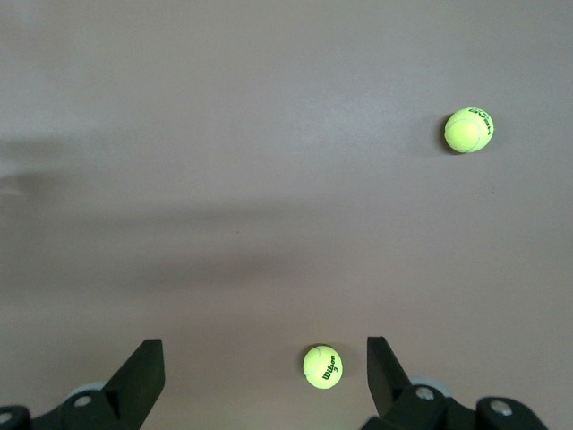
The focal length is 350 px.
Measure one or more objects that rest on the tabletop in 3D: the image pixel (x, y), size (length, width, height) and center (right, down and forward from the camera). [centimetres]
- yellow tennis ball: [322, 366]; [6.1, 5.7, 6.5]; [6.2, 25.4, 59.6] cm

